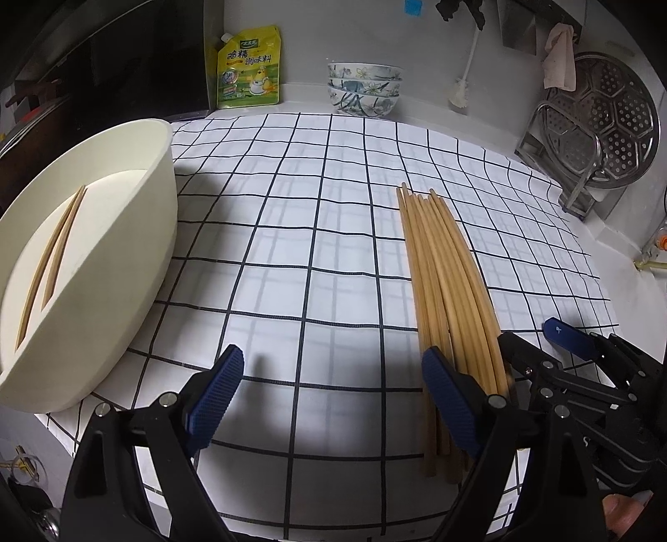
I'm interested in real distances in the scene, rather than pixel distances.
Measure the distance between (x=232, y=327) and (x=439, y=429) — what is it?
0.433ft

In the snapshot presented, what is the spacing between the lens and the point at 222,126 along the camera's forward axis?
0.294 meters

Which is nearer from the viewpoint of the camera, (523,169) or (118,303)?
(118,303)

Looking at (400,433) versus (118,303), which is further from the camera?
(400,433)

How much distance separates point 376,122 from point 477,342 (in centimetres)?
31.1

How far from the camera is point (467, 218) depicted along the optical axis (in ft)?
0.754

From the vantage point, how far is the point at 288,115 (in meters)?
0.308

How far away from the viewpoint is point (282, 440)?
106 mm

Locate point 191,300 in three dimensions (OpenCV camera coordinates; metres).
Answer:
(-0.092, 0.014, 0.147)

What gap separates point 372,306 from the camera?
0.521ft

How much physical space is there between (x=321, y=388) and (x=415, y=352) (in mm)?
59

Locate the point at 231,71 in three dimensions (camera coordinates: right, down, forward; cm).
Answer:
(-19.0, -38.8, 33.0)

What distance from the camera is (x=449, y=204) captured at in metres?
0.240

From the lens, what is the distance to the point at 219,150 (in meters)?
0.261

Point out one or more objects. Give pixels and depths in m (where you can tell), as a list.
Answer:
- perforated steamer plate (596,125)
- yellow-green seasoning pouch (249,69): 0.336 m
- cream oval tub (138,234): 0.098 m
- checked cloth (313,209): 0.208 m

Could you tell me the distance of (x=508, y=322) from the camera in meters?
0.161

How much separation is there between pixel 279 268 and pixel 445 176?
23.6 cm

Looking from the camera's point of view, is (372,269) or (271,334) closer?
(271,334)
